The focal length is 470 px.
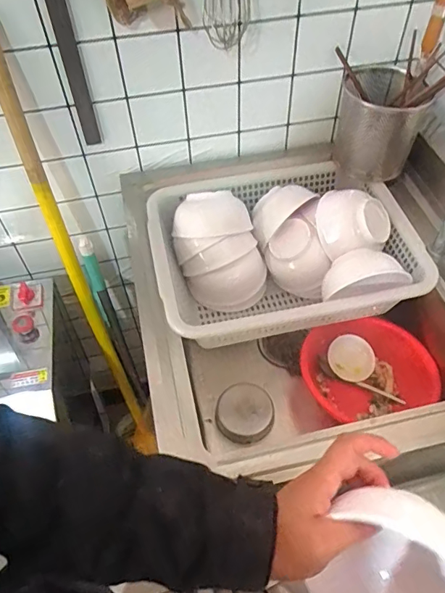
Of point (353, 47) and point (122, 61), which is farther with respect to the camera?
point (353, 47)

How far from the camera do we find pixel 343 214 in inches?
32.32

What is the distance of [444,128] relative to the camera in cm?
89.6

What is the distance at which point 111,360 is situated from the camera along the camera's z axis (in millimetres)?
1204

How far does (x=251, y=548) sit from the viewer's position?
354 millimetres

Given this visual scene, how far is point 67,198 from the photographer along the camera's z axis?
989mm

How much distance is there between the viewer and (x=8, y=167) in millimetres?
890

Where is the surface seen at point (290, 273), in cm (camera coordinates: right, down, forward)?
(12.5, -4.2, 85.1)

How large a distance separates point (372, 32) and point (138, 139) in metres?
0.471

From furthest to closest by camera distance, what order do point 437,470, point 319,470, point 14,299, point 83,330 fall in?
point 83,330, point 14,299, point 437,470, point 319,470

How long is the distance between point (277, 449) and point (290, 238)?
39.1 cm

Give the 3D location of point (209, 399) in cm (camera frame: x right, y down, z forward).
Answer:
(-2.4, 18.5, 84.3)

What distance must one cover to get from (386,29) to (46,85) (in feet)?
2.116

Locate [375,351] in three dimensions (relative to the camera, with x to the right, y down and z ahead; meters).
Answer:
(0.287, 0.104, 0.876)

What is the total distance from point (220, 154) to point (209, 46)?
0.216 meters

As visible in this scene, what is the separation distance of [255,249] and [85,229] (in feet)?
1.419

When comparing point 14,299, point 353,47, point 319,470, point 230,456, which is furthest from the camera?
point 14,299

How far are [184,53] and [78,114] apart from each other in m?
0.221

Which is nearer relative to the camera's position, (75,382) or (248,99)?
(248,99)

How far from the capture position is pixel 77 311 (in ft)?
4.144

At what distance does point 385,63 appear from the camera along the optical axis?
0.881 meters

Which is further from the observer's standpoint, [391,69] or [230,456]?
[391,69]

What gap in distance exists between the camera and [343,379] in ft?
2.798
